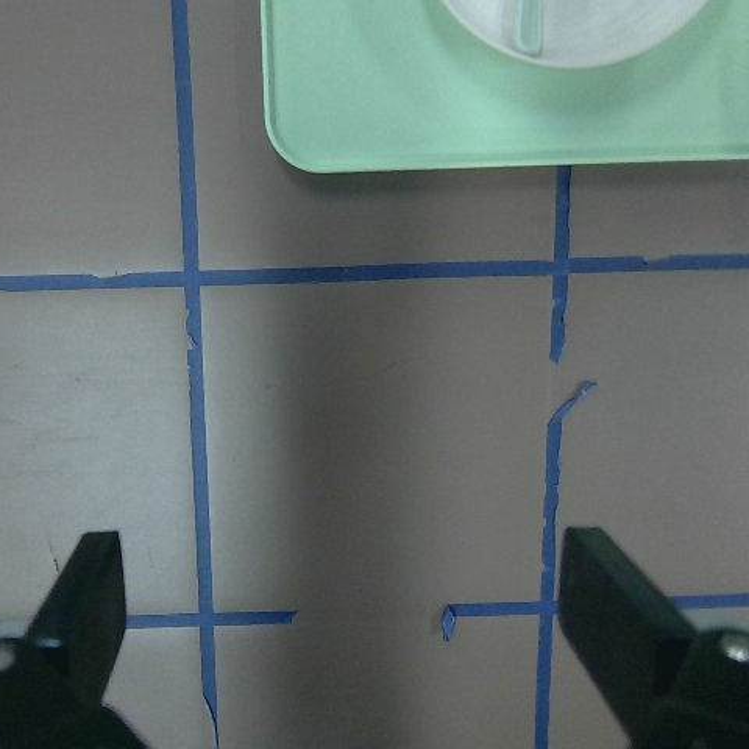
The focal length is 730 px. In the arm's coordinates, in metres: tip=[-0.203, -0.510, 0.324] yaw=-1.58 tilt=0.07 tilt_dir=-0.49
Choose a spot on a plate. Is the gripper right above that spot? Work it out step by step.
Plate: pixel (543, 31)
Spot straight below the gripper: (299, 359)
Offset right in the picture ≈ 0.154 m
Offset up in the picture ≈ 0.204 m
Picture right, in the arm's axes = (cos(yaw), sin(yaw)) = (cos(-1.58), sin(-1.58)) = (-0.009, -1.000)
Picture up, in the arm's axes = (-sin(yaw), cos(yaw)) = (1.000, -0.009)
Move = offset right * picture right + offset up * picture up = 0.154 * (-0.009, -1.000) + 0.204 * (1.000, -0.009) = (0.203, -0.156) m
Goal = tip + move = (-0.203, -0.510) + (0.203, -0.156) = (0.000, -0.666) m
Distance to move = sqrt(0.203^2 + (-0.156)^2) = 0.256 m
Lined up (within 0.02 m)? 0.256 >= 0.02, so no
